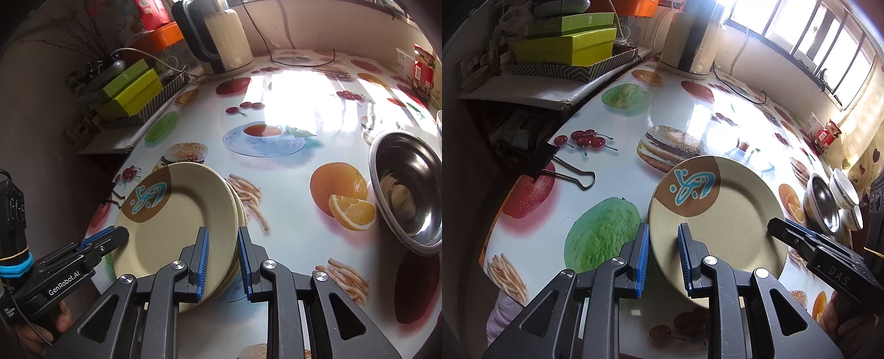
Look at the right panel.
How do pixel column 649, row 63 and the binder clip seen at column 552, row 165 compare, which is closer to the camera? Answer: The binder clip seen at column 552, row 165
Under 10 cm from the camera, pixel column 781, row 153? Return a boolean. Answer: False
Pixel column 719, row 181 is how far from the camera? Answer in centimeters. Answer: Approximately 16 cm
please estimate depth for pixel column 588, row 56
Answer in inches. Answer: Approximately 10 in
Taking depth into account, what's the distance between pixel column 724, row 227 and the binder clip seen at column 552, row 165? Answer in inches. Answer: Approximately 8 in
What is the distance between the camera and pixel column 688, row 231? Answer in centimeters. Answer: Approximately 11 cm
